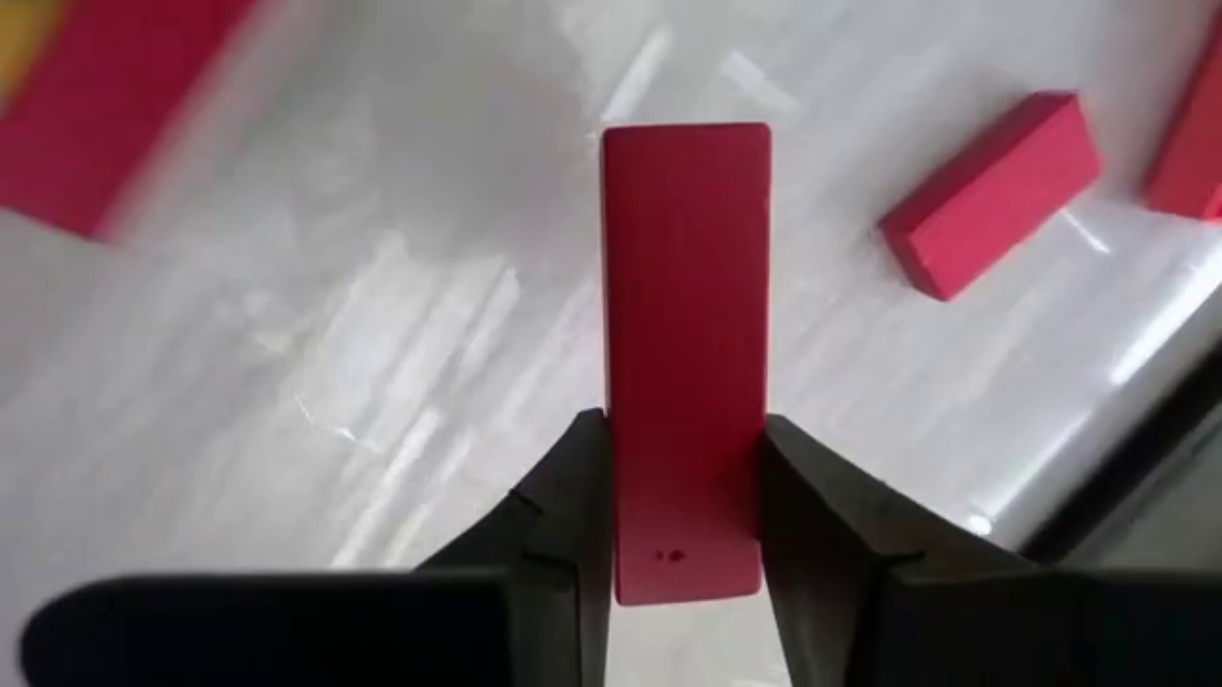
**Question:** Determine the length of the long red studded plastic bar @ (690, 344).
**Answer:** Estimated 2.9 inches.

